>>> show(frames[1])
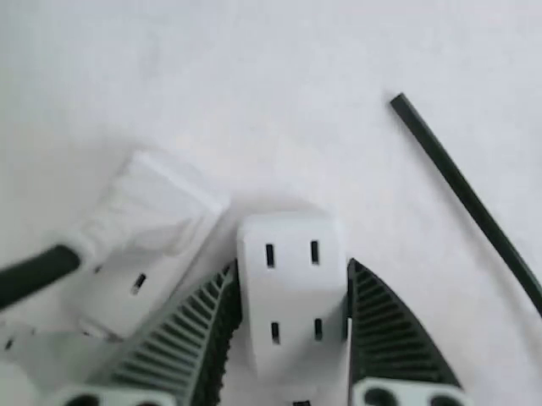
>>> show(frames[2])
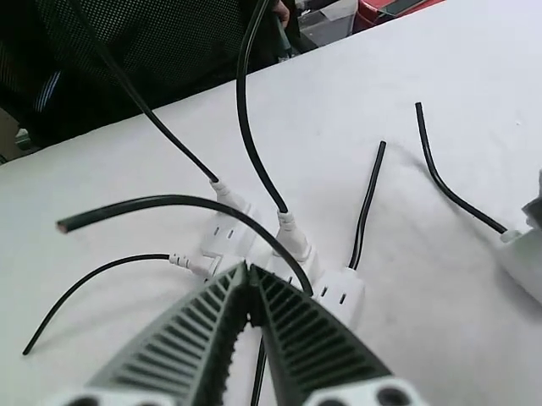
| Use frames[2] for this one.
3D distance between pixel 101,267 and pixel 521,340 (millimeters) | 244 |
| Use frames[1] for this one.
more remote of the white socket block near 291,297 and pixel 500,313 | pixel 500,313 |
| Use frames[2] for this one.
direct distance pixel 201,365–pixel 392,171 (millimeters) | 209 |
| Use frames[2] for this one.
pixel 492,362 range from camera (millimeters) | 185 |
